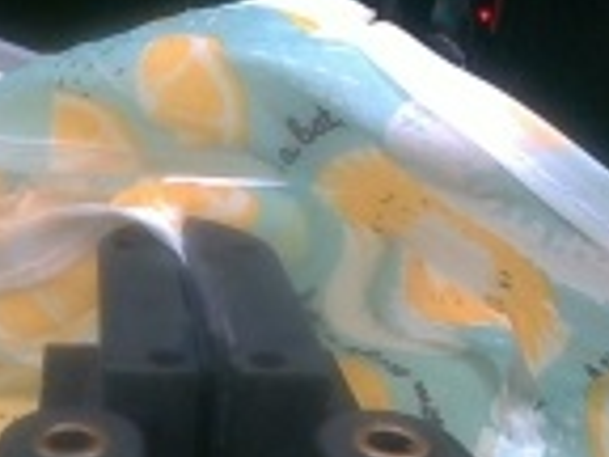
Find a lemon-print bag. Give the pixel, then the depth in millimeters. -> <522, 315>, 147 millimetres
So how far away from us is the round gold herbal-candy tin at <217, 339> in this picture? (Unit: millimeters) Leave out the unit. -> Can't see any round gold herbal-candy tin.
